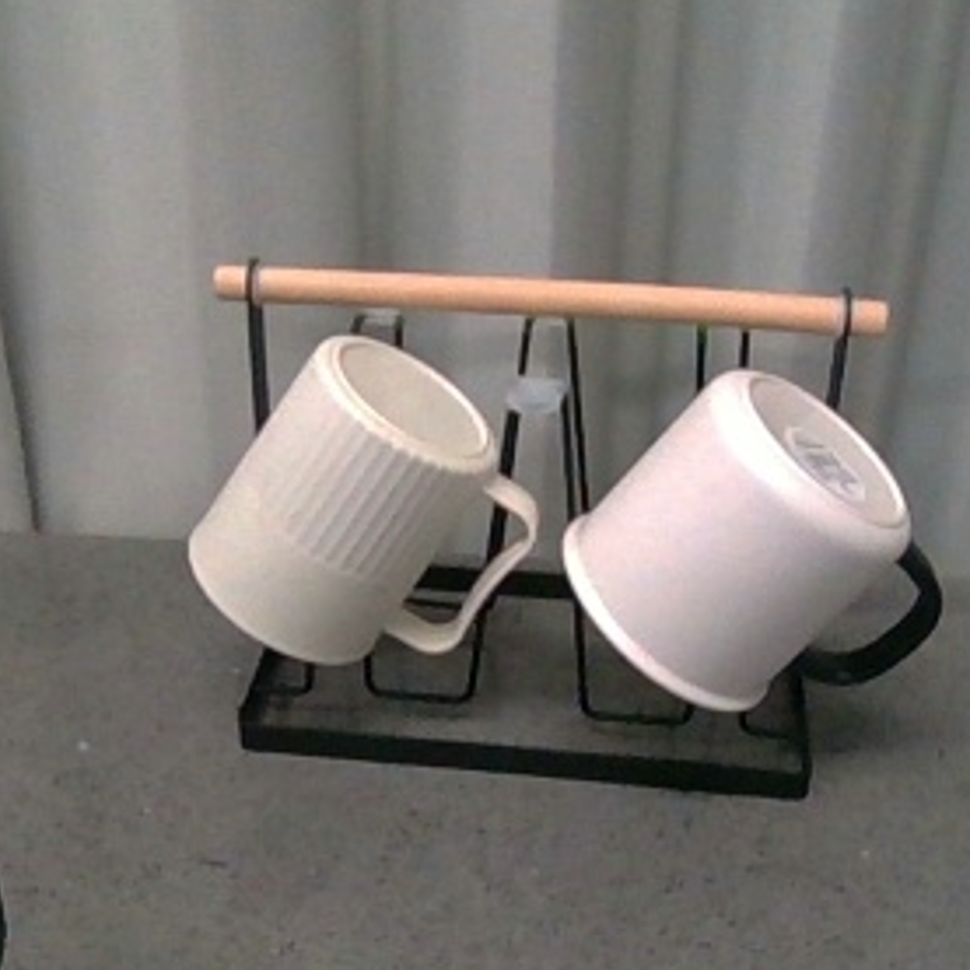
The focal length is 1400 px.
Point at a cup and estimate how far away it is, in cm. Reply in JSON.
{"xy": [316, 541], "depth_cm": 48.6}
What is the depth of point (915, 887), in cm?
49.3
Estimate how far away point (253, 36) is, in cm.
57.8
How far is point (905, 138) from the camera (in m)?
0.612
